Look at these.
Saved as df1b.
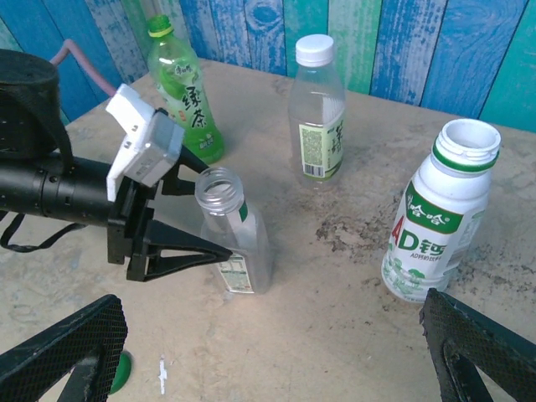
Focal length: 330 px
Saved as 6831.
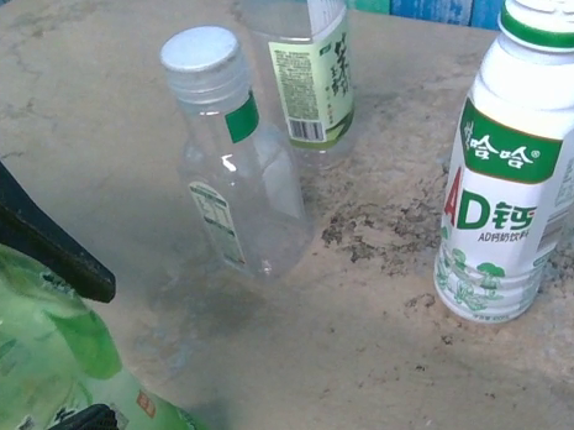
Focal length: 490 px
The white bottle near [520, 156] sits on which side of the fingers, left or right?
right
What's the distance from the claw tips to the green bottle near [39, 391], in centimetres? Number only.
10.0
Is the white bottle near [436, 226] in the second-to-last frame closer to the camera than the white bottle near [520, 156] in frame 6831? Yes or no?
no
